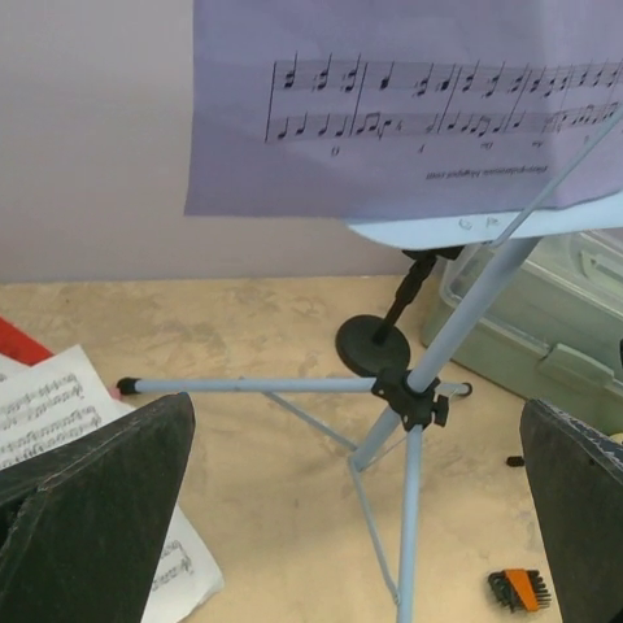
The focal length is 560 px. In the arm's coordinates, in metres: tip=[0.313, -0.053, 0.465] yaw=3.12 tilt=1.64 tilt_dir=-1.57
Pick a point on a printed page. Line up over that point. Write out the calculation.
Printed page: at (423, 104)
Spot straight below the gripper: below the picture
Gap right in the picture ≈ 0.000 m
Gap up in the picture ≈ 0.071 m
Picture right, in the arm's axes = (cos(yaw), sin(yaw)) = (cos(3.12), sin(3.12)) = (-1.000, 0.022)
Picture up, in the arm's axes = (-sin(yaw), cos(yaw)) = (-0.022, -1.000)
Move = gap right * picture right + gap up * picture up = 0.000 * (-1.000, 0.022) + 0.071 * (-0.022, -1.000) = (-0.002, -0.071) m
Target = tip + move = (0.313, -0.053) + (-0.002, -0.071) = (0.311, -0.124) m
Distance to move = sqrt((-0.002)^2 + (-0.071)^2) = 0.071 m
Lined up before the move (within 0.02 m)? 0.071 >= 0.02, so no
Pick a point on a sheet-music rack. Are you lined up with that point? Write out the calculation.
Sheet-music rack: at (471, 301)
Spot straight below the gripper: below the picture
Gap right in the picture ≈ 0.123 m
Gap up in the picture ≈ 0.209 m
Picture right, in the arm's axes = (cos(yaw), sin(yaw)) = (cos(3.12), sin(3.12)) = (-1.000, 0.022)
Picture up, in the arm's axes = (-sin(yaw), cos(yaw)) = (-0.022, -1.000)
Move = gap right * picture right + gap up * picture up = 0.123 * (-1.000, 0.022) + 0.209 * (-0.022, -1.000) = (-0.128, -0.206) m
Target = tip + move = (0.313, -0.053) + (-0.128, -0.206) = (0.185, -0.259) m
Distance to move = sqrt((-0.128)^2 + (-0.206)^2) = 0.243 m
Lined up (within 0.02 m)? 0.243 >= 0.02, so no
